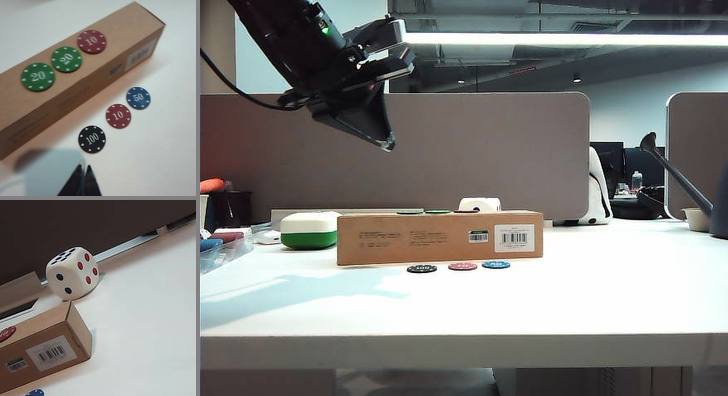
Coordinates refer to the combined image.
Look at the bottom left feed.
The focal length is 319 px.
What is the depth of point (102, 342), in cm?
45.6
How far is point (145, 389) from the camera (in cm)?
33.4
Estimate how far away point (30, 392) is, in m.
0.43
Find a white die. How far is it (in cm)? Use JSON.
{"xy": [73, 271], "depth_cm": 61.5}
